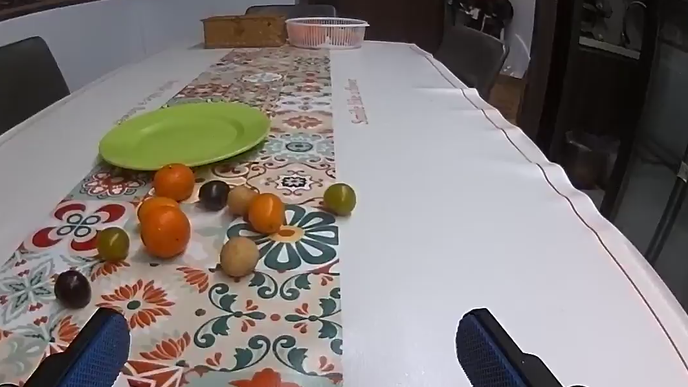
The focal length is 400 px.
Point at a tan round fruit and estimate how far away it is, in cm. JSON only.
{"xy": [239, 255], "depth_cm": 27.3}
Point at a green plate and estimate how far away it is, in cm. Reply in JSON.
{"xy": [184, 133], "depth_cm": 51.9}
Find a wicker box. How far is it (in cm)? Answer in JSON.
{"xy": [224, 31], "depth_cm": 116.9}
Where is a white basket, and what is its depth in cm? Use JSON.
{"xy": [314, 33], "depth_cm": 113.2}
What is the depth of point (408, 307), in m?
0.253
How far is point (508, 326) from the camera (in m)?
0.230
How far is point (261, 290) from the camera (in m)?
0.269
